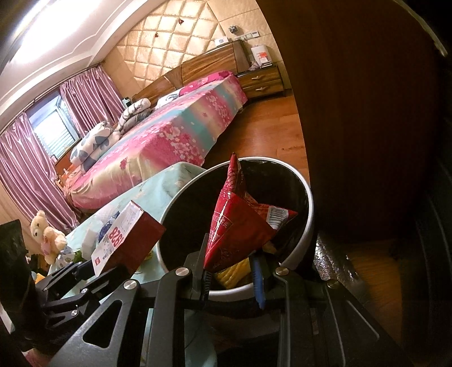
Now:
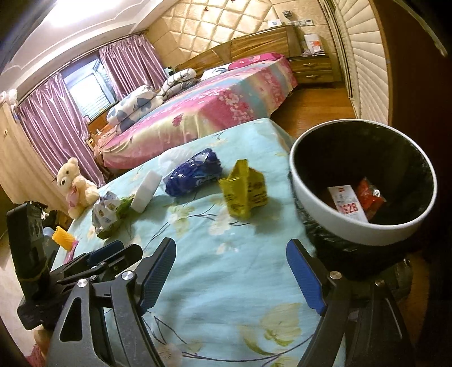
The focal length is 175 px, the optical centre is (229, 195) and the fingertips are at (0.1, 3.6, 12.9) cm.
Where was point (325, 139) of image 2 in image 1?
[207, 187]
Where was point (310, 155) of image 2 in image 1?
[187, 210]
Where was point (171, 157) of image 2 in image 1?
[100, 217]
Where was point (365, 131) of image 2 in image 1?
[252, 169]
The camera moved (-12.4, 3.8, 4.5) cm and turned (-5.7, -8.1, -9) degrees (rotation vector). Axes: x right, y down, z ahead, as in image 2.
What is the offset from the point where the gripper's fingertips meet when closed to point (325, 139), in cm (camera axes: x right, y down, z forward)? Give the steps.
Match in image 1: (207, 187)
Lens distortion: too large to triangulate
Depth ≈ 20.0 cm
Right of the camera ≈ 12.7 cm
Down from the camera ≈ -7.5 cm
From the fingertips = (right, down, depth) - fingertips = (12.7, -7.5, 20.0) - (0.1, 3.6, 12.9) = (12.6, -11.1, 7.1) cm
Would closing now pinch that exact spot? no
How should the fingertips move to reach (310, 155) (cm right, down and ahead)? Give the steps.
Match in image 1: (187, 210)
Lens distortion: too large to triangulate
Depth ≈ 19.9 cm
Right of the camera ≈ 10.0 cm
Down from the camera ≈ -4.9 cm
From the fingertips = (right, down, depth) - fingertips = (10.0, -4.9, 19.9) - (0.1, 3.6, 12.9) = (9.9, -8.5, 7.0) cm
Would closing now pinch that exact spot? no
